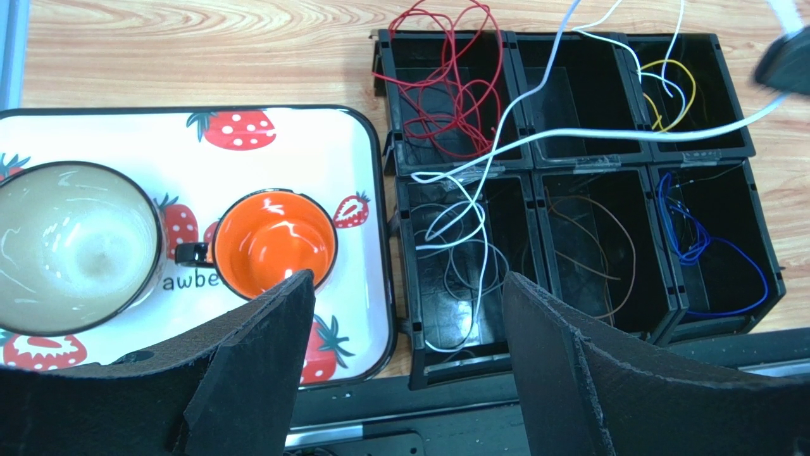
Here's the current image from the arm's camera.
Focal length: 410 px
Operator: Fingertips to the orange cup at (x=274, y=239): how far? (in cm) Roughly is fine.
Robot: Approximately 26 cm
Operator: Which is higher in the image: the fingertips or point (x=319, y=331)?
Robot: The fingertips
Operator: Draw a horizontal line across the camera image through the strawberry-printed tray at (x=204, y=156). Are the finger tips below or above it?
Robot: Below
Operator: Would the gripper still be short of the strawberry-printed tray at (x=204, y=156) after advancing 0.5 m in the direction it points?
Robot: No
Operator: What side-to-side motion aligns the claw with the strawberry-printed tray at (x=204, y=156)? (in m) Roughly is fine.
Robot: Left: 0.20 m
